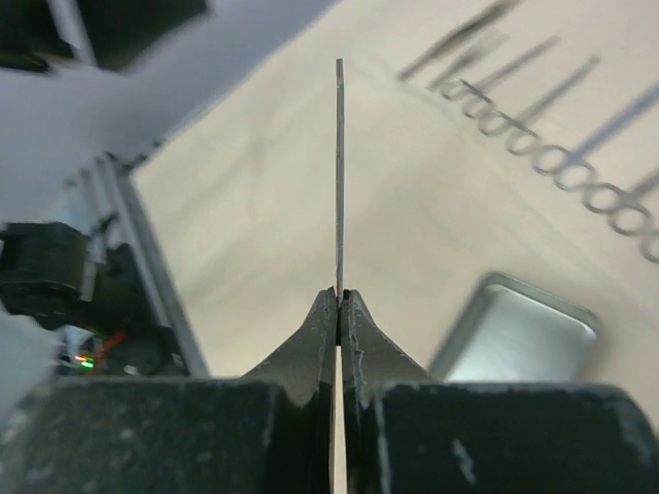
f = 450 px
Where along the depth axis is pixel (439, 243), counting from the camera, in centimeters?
39.4 cm
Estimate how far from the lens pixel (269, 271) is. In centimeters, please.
45.9 cm
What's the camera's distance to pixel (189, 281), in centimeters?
50.2 cm
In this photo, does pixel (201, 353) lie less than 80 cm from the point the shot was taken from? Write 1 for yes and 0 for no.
1
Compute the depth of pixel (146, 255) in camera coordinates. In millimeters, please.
554 mm
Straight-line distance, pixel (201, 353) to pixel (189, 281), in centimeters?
8.8 cm
